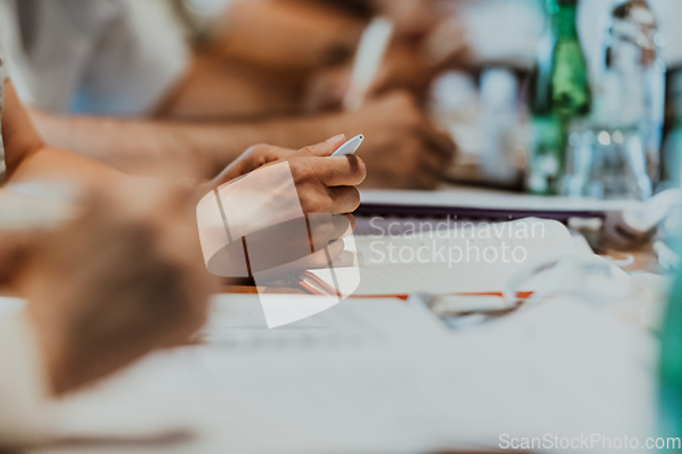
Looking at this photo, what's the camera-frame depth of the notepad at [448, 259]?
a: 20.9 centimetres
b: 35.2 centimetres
b
